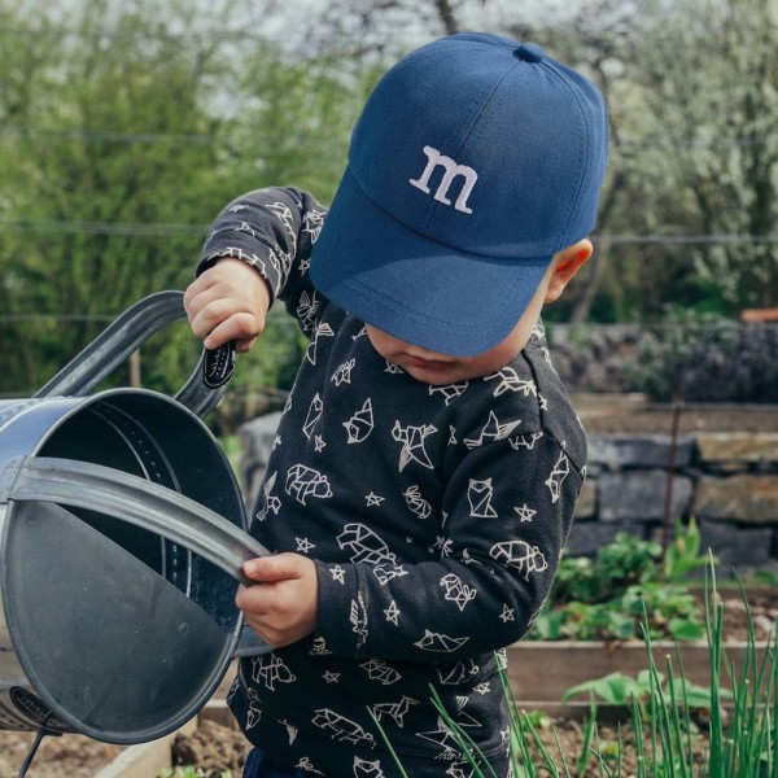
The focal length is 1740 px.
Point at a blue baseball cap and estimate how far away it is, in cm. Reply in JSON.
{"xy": [462, 191], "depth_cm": 110.4}
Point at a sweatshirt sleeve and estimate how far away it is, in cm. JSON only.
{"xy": [467, 564], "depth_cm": 112.5}
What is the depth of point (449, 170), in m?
1.11
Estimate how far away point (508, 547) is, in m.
1.12
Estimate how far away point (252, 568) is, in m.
1.07
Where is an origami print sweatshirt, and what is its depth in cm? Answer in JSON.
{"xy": [396, 530], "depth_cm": 119.5}
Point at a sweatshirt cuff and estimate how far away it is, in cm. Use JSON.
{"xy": [341, 610], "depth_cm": 111.6}
